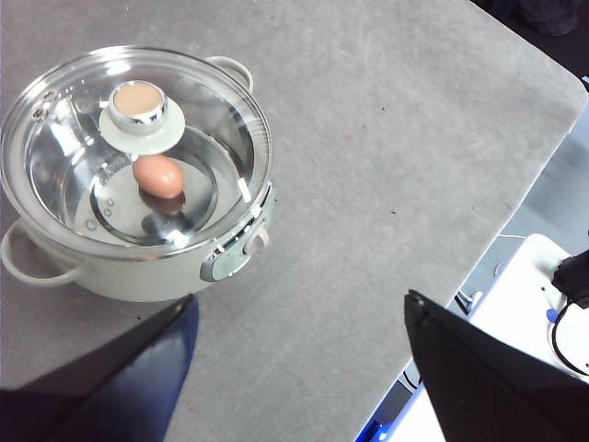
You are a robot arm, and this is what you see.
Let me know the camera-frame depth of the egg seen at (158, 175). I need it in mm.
437 mm.
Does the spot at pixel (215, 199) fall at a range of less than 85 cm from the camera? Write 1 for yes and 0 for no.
1
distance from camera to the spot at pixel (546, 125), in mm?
715 mm.
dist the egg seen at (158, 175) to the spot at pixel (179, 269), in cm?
11.8 cm.
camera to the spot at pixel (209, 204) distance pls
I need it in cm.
49.4 cm.
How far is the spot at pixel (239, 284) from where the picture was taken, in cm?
49.2 cm.
